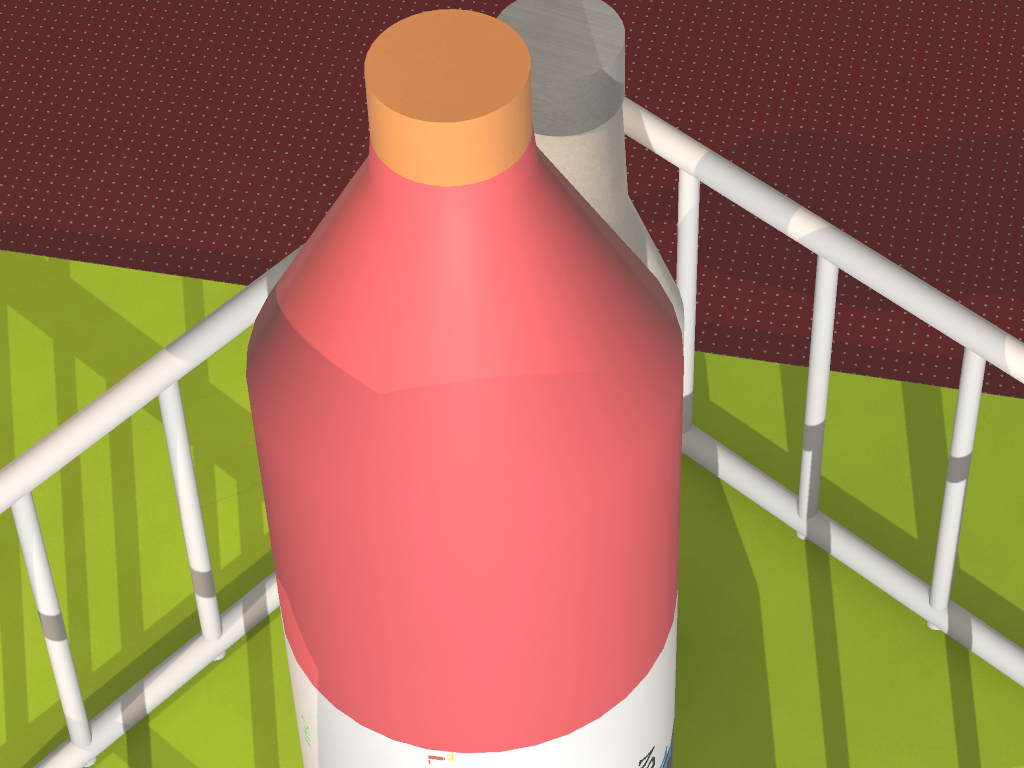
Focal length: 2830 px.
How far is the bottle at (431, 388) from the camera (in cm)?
56.1
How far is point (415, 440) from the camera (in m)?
0.534
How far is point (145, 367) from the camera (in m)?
0.710
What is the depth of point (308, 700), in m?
0.620
